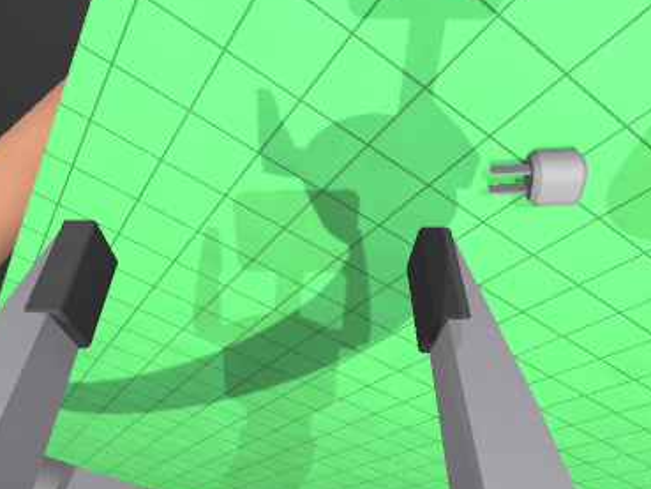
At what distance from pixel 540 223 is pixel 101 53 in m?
0.255

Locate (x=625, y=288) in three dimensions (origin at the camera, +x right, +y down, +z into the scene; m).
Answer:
(0.192, 0.027, 0.303)

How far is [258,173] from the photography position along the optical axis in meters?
0.267

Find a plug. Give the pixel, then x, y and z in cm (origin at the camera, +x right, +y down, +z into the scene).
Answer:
(546, 177), at (10.5, -3.3, 21.9)

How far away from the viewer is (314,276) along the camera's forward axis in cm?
33.4

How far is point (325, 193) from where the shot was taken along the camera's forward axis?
272 mm

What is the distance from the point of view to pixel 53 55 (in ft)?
4.004

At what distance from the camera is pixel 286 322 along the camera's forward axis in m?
0.385

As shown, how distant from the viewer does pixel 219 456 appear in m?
0.665

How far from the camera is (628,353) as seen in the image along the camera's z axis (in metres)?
0.357

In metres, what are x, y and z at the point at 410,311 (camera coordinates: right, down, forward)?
(0.063, 0.048, 0.352)

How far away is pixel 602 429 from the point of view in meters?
0.455
